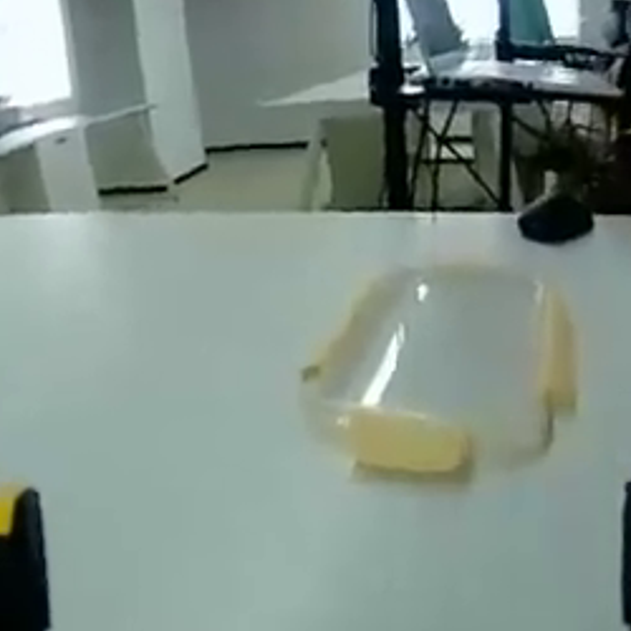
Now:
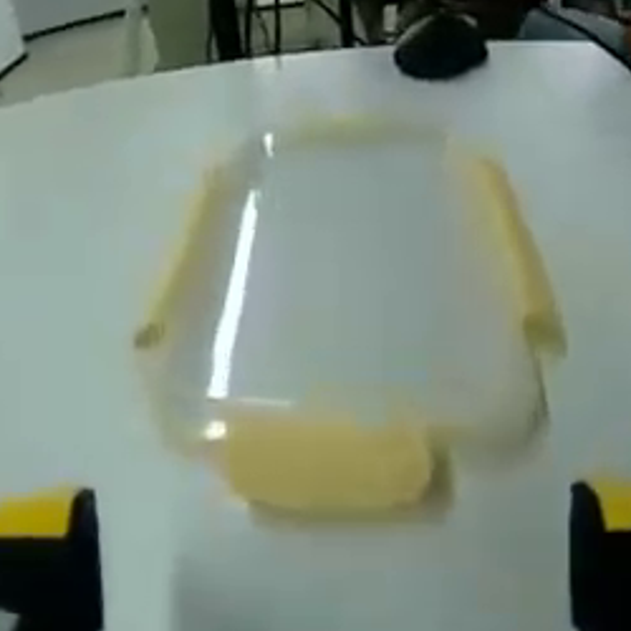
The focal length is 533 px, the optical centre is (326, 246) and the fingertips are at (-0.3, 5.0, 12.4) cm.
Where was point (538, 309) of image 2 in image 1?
[559, 387]
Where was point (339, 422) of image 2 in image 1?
[417, 421]
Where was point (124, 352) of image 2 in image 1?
[294, 380]
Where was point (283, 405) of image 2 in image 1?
[384, 409]
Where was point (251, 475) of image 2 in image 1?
[357, 443]
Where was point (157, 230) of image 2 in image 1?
[328, 317]
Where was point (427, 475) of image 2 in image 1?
[460, 458]
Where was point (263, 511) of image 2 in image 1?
[361, 468]
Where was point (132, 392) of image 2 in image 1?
[295, 403]
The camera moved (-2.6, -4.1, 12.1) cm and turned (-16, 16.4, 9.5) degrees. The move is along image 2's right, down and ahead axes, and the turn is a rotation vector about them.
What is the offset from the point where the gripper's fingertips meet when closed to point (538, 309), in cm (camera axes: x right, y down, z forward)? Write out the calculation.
Match in image 1: (559, 387)
Lens distortion: too large to triangulate
Estimated depth ≈ 18.5 cm
Right of the camera ≈ 7.9 cm
Down from the camera ≈ 2.3 cm
From the fingertips = (right, down, depth) - fingertips = (7.9, 2.3, 18.5) - (-0.3, 5.0, 12.4) = (8.2, -2.7, 6.1) cm
Is that point where the fingertips would close? no
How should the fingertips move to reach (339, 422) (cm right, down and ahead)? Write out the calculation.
Match in image 1: (417, 421)
Lens distortion: small
With the camera's turn undone = (417, 421) rotated by (16, -16.4, -9.5) degrees = (276, 261)
Disparity in y = 261 - 422 = -161 px
Pixels from centre = 261 - 246 = 15 px
Depth = (focal length · move down - pixels from centre · move ahead) / disparity = (533 · (-4.1) - 15 · 12.1) / (-161) = (-2185.3 - 181.5) / (-161) = -2366.8 / (-161) = 14.7 cm
Right of the camera ≈ 0.4 cm
Down from the camera ≈ 5.0 cm
From the fingertips = (right, down, depth) - fingertips = (0.4, 5.0, 14.7) - (-0.3, 5.0, 12.4) = (0.7, 0.0, 2.3) cm
Is that point where the fingertips would close? no
